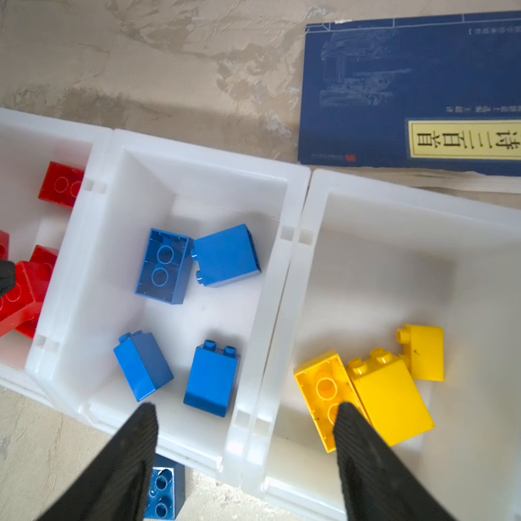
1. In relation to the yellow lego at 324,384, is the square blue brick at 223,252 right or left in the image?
Left
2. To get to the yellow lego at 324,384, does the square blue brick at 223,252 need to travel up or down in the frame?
Down
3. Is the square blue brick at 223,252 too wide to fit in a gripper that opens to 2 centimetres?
Yep
